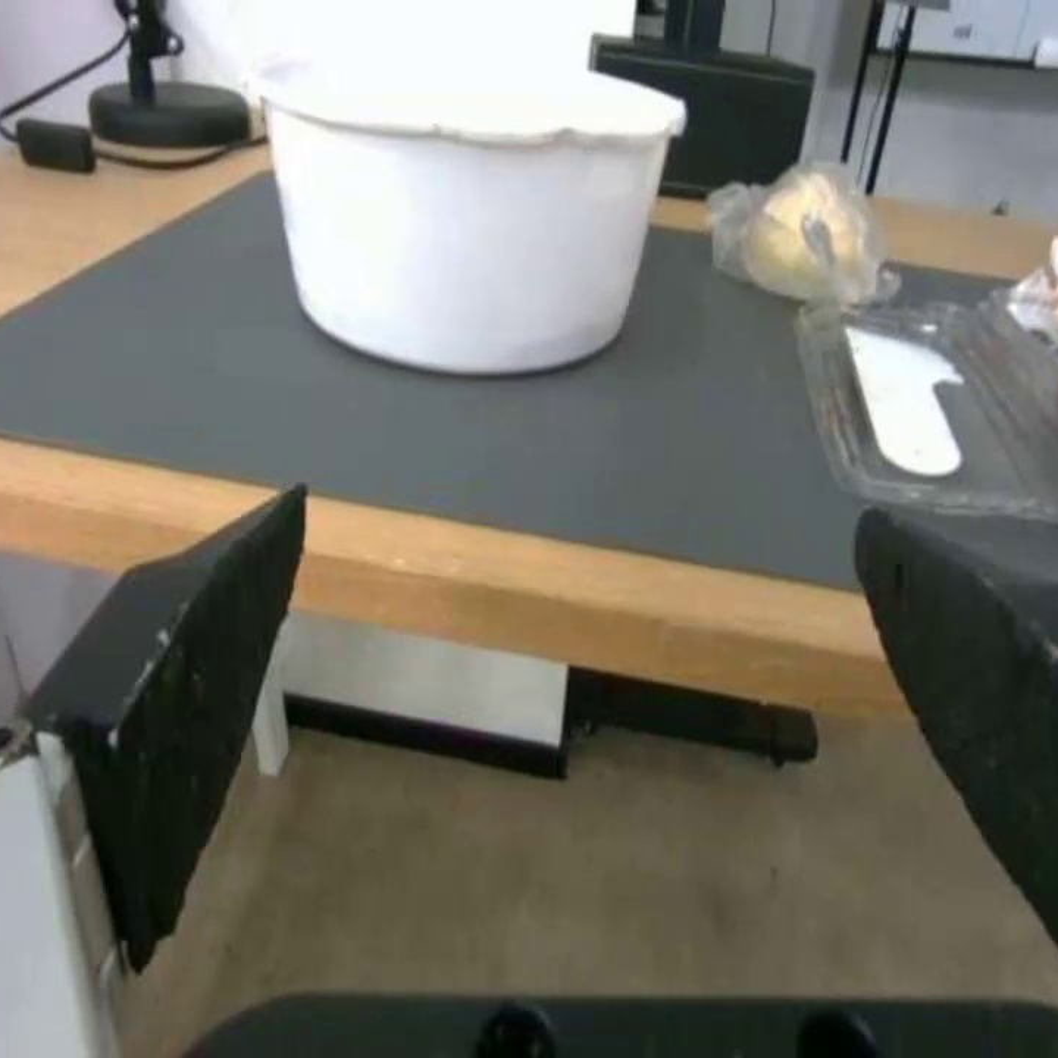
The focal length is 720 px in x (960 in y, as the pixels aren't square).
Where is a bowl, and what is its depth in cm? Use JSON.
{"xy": [473, 221], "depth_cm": 30.3}
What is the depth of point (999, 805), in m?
0.092
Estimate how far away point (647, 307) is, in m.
0.444
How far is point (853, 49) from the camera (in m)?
2.689
